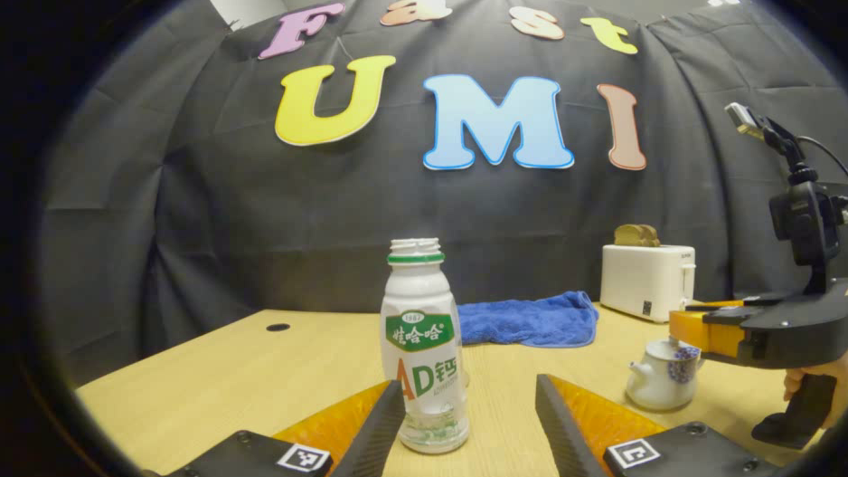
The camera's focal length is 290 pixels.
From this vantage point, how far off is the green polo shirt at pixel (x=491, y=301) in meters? Green polo shirt not found.
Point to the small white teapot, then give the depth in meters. (x=660, y=374), 0.224 m
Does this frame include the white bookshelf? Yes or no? No.
